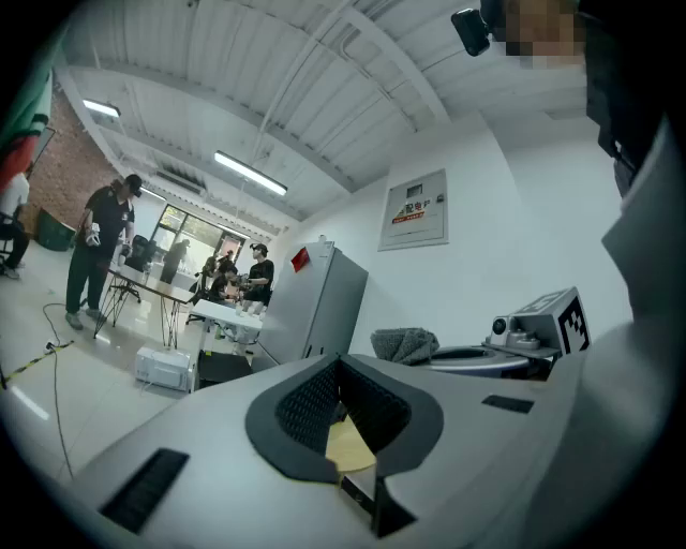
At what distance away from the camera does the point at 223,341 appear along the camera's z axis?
2.26 m

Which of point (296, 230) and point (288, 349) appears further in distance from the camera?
point (296, 230)

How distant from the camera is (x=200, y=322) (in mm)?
2487

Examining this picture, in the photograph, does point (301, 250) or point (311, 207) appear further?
point (311, 207)

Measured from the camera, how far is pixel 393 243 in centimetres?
103.6

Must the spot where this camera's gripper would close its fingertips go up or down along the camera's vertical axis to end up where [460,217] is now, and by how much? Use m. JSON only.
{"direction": "up", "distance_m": 0.342}

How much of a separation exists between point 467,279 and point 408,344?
73.6 centimetres

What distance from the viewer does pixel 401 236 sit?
1008mm

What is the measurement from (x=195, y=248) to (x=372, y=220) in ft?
17.15

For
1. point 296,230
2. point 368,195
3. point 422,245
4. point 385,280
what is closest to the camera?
point 422,245

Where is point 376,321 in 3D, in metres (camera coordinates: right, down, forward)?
(0.219, 0.307, 0.929)

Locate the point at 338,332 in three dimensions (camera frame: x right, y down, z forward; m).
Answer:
(-0.015, 0.457, 1.125)

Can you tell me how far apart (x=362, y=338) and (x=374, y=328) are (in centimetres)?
10.7

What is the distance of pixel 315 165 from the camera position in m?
1.91

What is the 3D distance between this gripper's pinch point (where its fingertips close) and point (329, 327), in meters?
1.00

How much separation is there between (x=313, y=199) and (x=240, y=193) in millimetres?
1817

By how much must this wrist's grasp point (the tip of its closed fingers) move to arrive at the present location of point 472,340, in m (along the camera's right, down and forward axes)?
(0.536, 0.237, 0.414)

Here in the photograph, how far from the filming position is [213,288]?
2528 mm

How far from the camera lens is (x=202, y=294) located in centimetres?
240.8

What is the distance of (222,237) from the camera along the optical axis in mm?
4374

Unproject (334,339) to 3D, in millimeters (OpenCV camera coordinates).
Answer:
(-38, 498, 1102)

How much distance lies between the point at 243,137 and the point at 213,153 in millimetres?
958

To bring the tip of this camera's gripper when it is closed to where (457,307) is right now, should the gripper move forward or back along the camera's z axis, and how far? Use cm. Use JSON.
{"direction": "forward", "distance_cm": 51.2}

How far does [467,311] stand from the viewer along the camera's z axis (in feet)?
1.90

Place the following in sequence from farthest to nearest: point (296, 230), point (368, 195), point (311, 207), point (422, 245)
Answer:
point (296, 230), point (311, 207), point (368, 195), point (422, 245)

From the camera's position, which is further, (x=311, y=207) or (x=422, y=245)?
(x=311, y=207)

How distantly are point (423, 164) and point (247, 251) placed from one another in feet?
17.30
